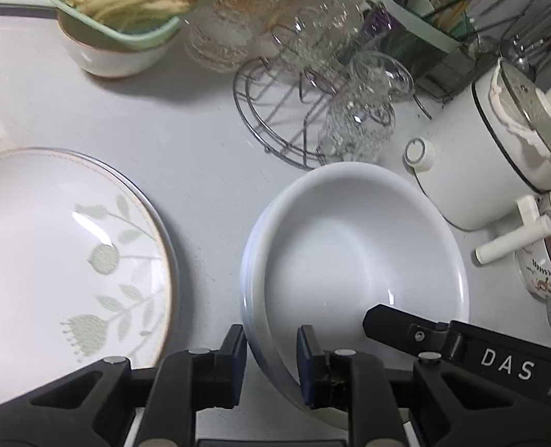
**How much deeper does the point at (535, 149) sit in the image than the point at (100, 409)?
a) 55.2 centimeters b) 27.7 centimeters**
b

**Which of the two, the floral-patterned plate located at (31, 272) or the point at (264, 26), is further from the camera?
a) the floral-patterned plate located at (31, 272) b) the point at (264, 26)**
b

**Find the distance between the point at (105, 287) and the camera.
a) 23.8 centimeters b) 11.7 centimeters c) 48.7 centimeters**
a

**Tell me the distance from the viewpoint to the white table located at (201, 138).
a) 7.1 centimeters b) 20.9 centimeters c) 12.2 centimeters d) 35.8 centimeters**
d

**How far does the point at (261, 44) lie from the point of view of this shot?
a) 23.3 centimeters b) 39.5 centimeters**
b

